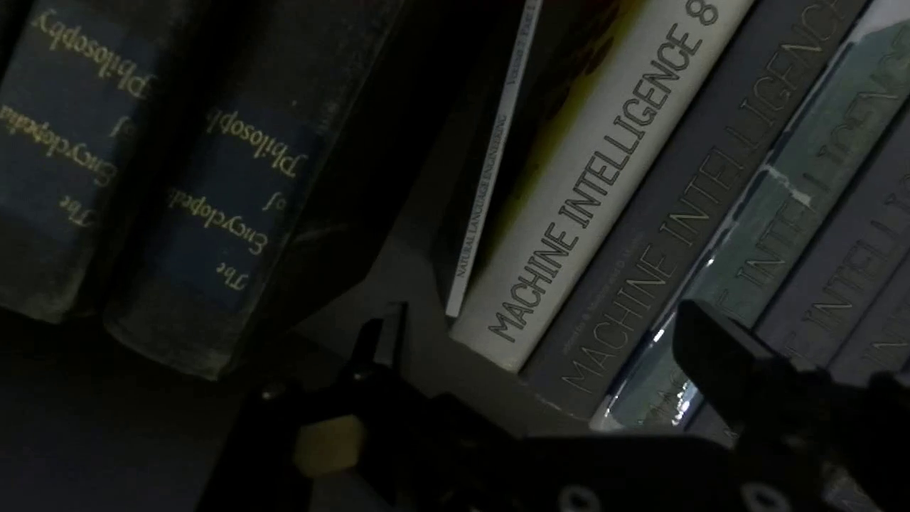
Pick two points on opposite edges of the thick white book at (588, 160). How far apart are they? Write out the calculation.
True size: about 5.4 cm
Edges: (543, 132), (634, 189)
Size in the image = sqrt((634 - 543)^2 + (189 - 132)^2) = 107 px
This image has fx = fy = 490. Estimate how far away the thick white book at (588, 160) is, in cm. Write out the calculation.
Distance = focal length * true size / size in the image = 490 * 5.4 / 107 = 24.7 cm
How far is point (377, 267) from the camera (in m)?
0.392
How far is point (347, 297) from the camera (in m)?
0.394
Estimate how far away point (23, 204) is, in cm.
14.0
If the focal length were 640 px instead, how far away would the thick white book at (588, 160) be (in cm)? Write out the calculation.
Distance = focal length * true size / size in the image = 640 * 5.4 / 107 = 32.3 cm
